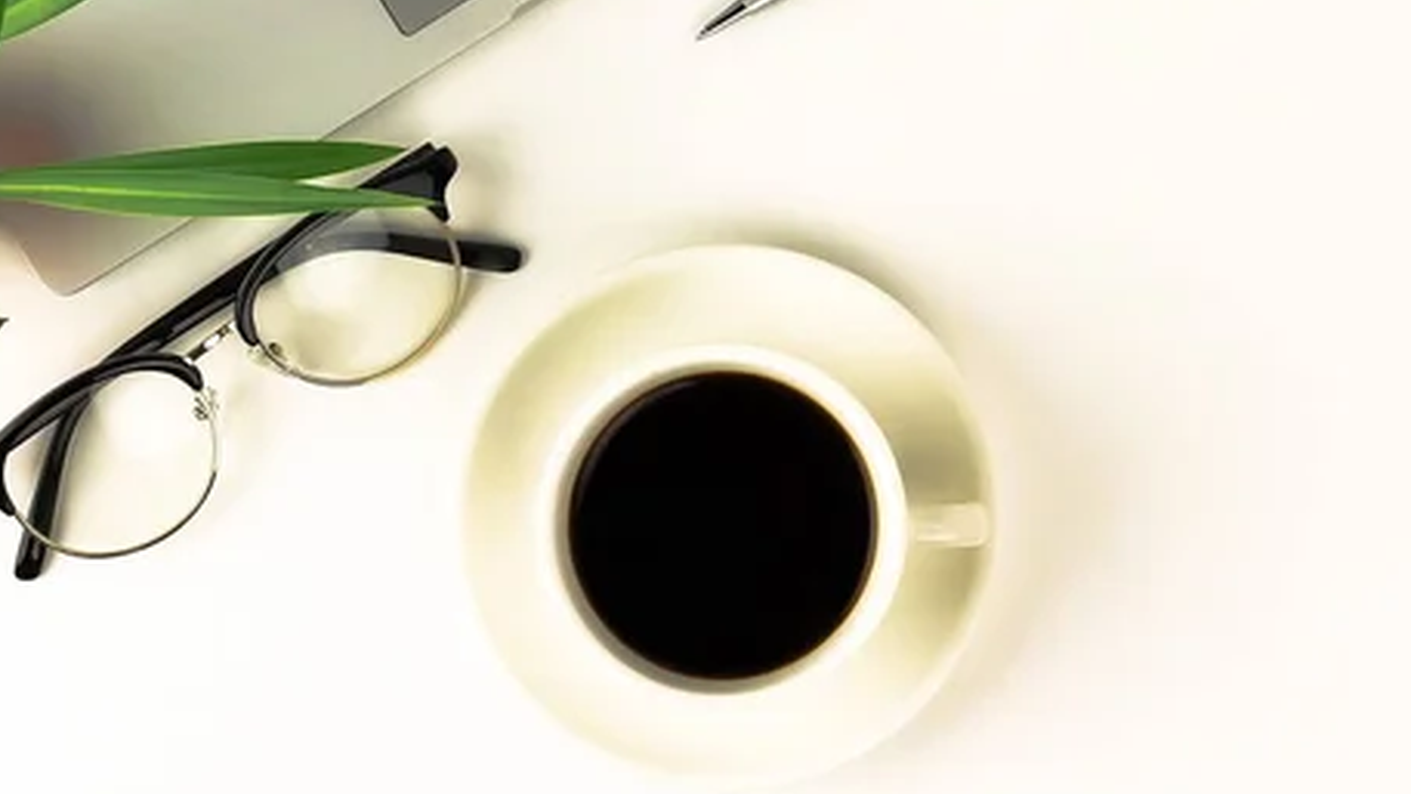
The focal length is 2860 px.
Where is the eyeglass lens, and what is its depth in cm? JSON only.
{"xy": [118, 468], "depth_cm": 65.6}
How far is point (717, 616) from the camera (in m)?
0.633
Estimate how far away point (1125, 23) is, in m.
0.668
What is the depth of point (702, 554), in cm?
63.8
